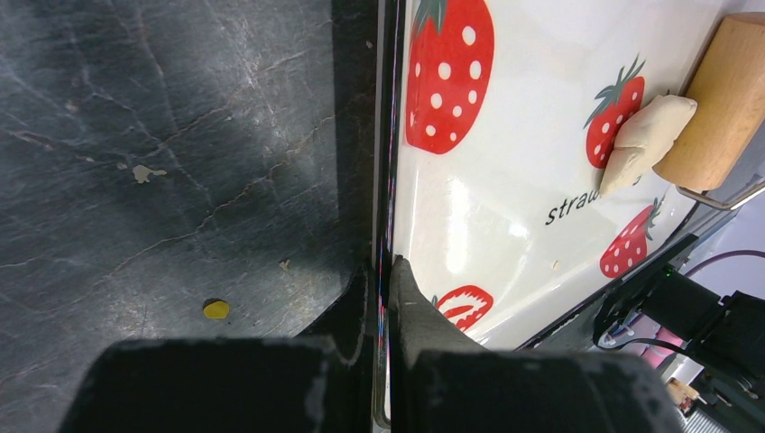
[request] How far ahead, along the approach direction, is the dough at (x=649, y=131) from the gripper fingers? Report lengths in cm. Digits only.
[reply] 8.7
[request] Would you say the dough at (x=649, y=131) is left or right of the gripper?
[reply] right
